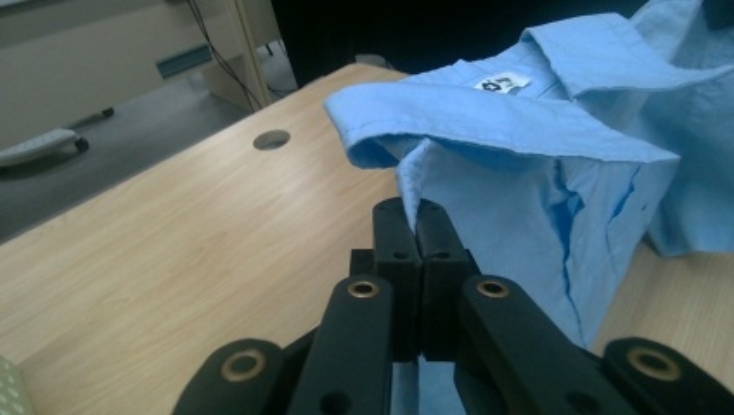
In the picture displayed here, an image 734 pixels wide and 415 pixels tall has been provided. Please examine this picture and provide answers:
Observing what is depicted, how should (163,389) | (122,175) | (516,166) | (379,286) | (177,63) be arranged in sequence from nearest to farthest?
(379,286) → (516,166) → (163,389) → (177,63) → (122,175)

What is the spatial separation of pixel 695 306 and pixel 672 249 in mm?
46

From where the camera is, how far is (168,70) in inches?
55.11

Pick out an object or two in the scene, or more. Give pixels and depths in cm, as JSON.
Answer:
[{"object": "cloth", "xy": [483, 137], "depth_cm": 11.2}]

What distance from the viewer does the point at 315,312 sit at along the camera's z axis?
0.294 metres

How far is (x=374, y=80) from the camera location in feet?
1.977

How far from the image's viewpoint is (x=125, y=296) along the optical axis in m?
0.325

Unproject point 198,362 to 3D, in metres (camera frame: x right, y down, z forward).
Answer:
(-0.123, 0.114, 0.273)

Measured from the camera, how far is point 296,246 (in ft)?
1.142

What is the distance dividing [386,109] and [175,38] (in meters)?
1.556

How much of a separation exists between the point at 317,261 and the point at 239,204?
12.7 centimetres

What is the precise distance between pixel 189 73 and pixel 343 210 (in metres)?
1.374

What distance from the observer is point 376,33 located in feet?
4.880

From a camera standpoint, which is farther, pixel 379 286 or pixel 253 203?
pixel 253 203

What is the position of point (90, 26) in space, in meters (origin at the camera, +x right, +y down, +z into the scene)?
(-0.881, -0.577, 1.190)

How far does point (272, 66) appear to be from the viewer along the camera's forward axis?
2.168m

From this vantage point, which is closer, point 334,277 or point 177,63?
point 334,277

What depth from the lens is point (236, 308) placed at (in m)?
0.304
